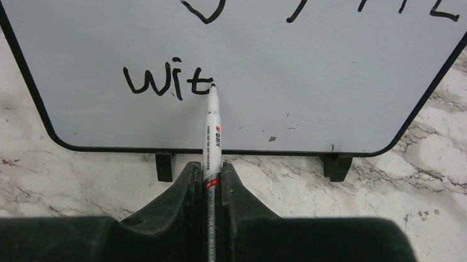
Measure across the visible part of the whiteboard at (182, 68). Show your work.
True span ≈ 29.7 cm
Opposite edges: (20, 68), (447, 68)
Span in pixels = 447 − 20 = 427 px
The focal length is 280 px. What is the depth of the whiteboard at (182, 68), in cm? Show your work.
Depth = focal length × true span / span in pixels = 280 × 29.7 / 427 = 19.5 cm
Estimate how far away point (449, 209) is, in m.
0.280
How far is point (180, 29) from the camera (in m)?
0.169
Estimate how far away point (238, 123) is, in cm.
22.3
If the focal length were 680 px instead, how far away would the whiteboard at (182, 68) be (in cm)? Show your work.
Depth = focal length × true span / span in pixels = 680 × 29.7 / 427 = 47.3 cm
